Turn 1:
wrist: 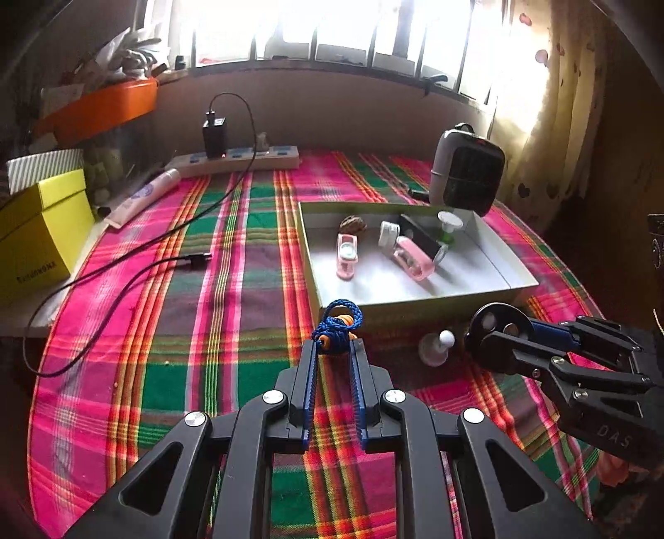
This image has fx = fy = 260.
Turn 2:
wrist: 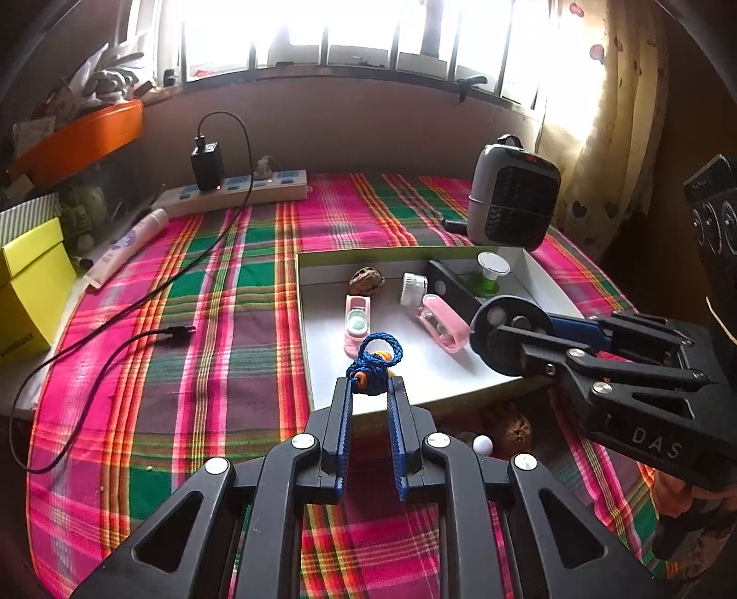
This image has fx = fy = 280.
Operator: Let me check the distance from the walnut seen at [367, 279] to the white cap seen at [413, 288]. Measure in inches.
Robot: 1.5 in
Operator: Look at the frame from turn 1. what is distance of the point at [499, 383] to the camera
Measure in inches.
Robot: 6.6 in
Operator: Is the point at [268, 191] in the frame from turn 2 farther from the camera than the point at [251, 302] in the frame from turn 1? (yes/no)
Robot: Yes
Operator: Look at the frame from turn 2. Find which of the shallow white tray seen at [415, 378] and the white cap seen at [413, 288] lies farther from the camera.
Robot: The white cap
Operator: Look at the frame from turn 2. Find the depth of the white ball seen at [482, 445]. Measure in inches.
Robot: 5.1 in
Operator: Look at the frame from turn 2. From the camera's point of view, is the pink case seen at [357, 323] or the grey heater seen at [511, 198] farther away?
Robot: The grey heater
